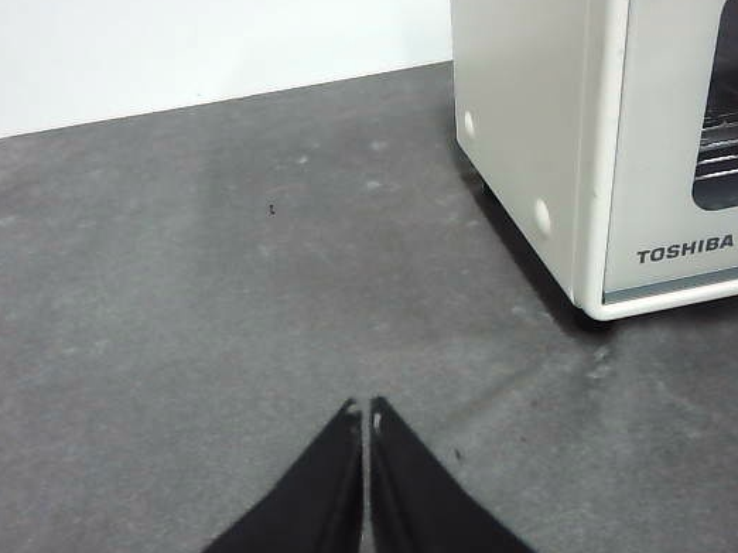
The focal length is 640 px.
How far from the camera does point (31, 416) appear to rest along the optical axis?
31.5cm

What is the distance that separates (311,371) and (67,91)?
1.691 feet

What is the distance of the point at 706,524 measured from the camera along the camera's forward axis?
225 mm

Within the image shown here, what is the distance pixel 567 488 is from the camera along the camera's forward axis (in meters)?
0.243

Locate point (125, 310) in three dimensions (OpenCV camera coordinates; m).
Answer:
(-0.145, 0.020, 0.382)

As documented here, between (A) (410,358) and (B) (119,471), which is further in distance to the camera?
(A) (410,358)

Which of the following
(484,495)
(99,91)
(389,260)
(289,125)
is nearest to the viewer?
(484,495)

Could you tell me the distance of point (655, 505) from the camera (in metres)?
0.233

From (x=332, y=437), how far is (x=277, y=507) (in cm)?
2.1

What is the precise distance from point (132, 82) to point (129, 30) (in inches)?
2.10

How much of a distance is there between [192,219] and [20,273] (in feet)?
0.390

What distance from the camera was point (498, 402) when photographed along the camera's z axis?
0.928 feet

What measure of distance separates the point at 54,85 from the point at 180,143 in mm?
174

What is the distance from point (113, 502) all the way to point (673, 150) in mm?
259

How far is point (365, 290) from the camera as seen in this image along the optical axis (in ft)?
1.204

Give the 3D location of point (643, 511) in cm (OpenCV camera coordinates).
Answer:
(9.8, 8.4, 23.2)

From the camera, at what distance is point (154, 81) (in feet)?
2.224

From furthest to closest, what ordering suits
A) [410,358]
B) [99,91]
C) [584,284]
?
[99,91] → [410,358] → [584,284]

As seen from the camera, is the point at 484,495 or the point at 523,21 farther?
the point at 523,21

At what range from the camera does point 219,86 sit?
69.1cm

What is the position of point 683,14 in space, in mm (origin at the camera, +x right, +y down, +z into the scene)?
(102, -85, 209)

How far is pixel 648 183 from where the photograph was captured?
0.244 m

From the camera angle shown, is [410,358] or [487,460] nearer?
[487,460]
